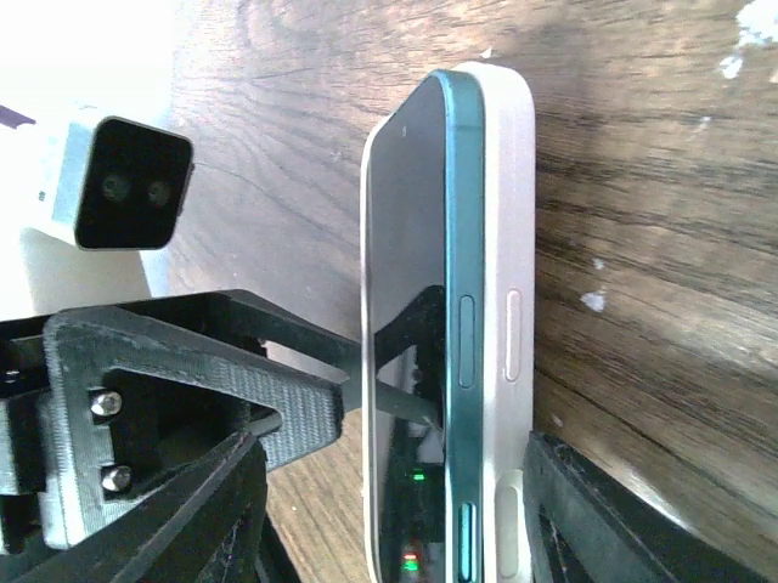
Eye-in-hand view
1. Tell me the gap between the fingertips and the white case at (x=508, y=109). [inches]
2.8 in.
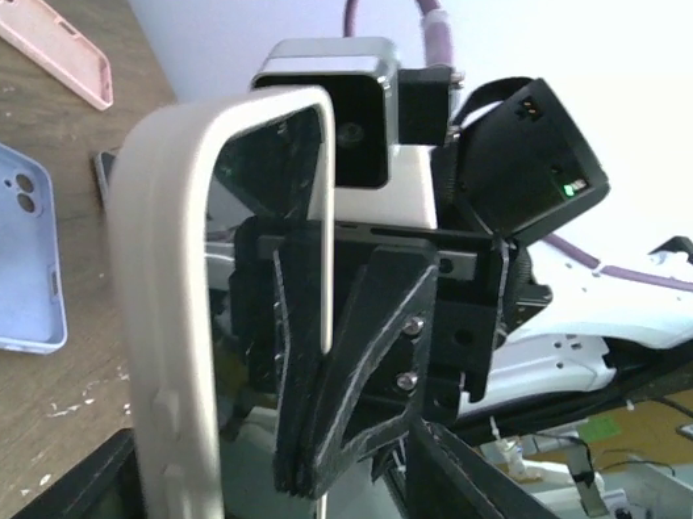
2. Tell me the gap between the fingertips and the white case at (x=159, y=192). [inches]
2.3 in.
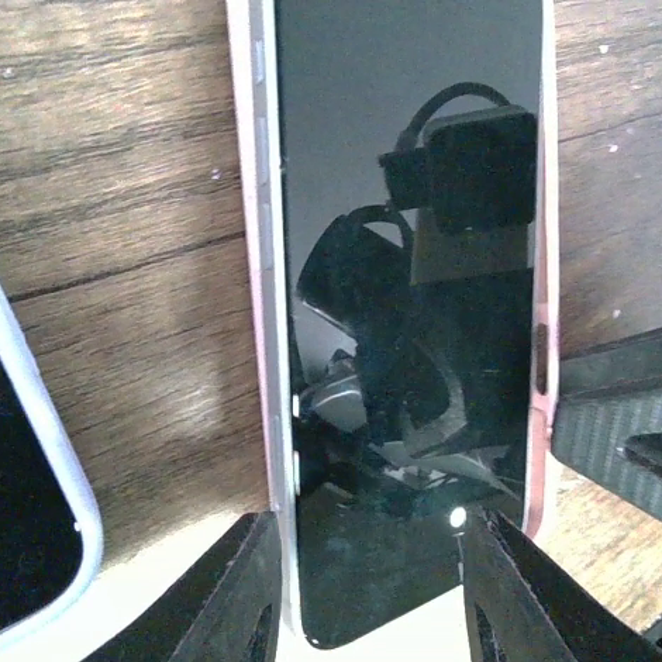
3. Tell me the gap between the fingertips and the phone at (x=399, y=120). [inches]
3.2 in.
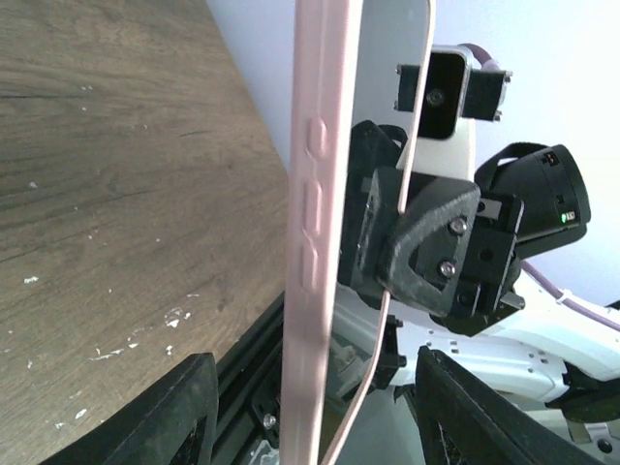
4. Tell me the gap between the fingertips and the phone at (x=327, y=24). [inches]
3.0 in.
